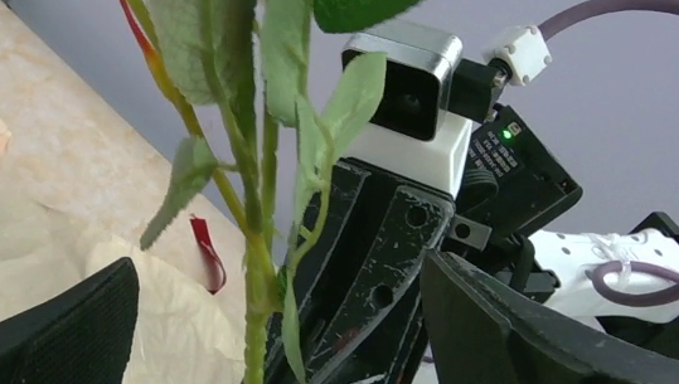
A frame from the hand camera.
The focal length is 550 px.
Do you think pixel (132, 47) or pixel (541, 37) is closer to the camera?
pixel (541, 37)
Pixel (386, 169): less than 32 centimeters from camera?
Yes.
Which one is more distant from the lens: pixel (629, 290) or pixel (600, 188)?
pixel (600, 188)
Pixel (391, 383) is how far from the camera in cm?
22.8
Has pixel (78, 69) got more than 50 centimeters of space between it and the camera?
Yes.
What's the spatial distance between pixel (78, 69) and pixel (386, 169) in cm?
76.0
